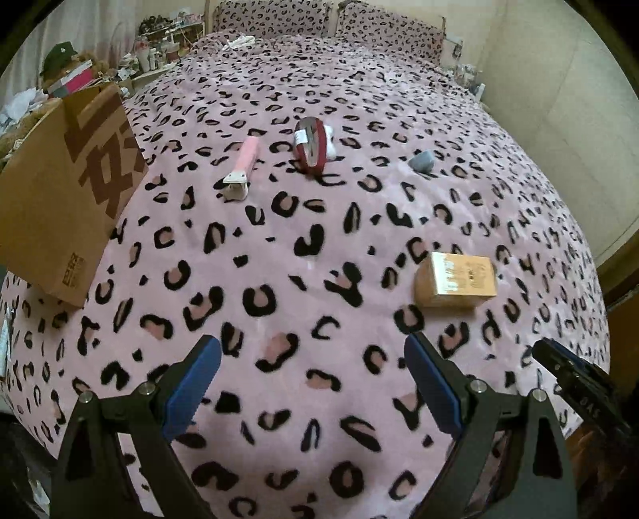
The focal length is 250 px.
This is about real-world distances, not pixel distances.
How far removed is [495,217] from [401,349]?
0.275m

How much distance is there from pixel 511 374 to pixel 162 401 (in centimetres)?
32.8

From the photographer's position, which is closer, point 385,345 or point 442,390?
point 442,390

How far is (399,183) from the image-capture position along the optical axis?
313mm

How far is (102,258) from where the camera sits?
231 millimetres

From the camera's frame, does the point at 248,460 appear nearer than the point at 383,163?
Yes

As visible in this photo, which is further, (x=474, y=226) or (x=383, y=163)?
(x=383, y=163)

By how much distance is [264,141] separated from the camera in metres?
0.340

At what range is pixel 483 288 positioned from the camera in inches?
8.10

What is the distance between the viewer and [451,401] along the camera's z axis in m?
0.064

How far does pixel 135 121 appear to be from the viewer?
36.5cm

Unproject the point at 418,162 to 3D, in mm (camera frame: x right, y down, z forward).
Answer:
(162, -162, 331)

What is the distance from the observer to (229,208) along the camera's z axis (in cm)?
27.2

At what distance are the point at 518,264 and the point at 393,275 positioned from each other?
0.761 ft

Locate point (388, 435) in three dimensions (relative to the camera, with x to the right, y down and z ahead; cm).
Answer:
(6.6, 14.7, 17.2)

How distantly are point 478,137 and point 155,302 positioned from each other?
746 millimetres

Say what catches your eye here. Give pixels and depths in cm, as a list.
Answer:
- leopard-print bedspread (319, 248): 25.9 cm

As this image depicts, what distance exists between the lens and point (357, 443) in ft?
0.550
